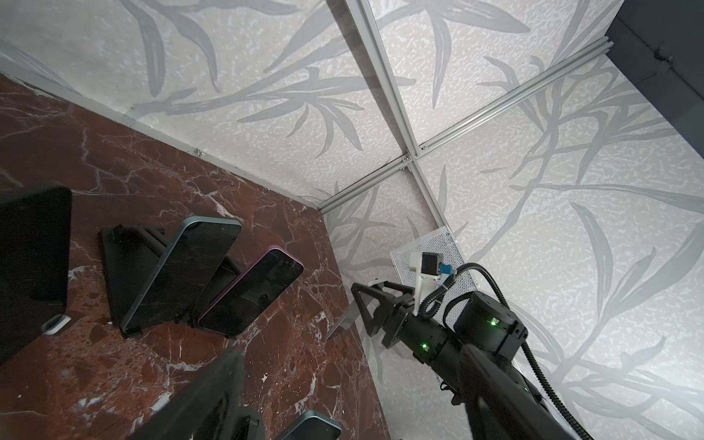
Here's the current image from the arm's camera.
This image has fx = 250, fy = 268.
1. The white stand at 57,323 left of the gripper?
Yes.
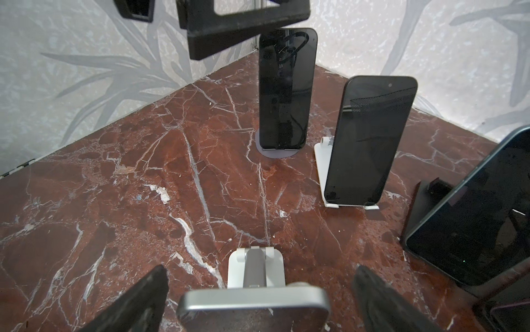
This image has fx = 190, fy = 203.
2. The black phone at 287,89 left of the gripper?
No.
